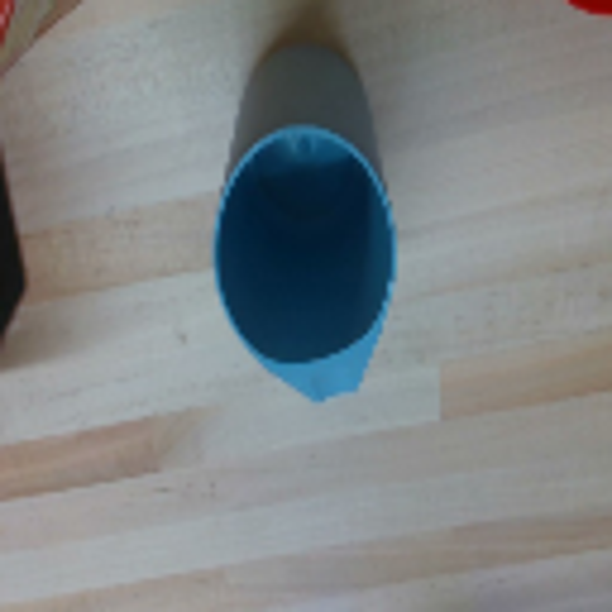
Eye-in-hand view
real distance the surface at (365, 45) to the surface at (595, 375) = 8.6 in
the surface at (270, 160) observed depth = 13.3 in
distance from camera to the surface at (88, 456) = 16.0 in
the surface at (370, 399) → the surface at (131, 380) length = 6.1 in
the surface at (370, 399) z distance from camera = 15.3 in
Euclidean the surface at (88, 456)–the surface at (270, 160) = 7.9 in
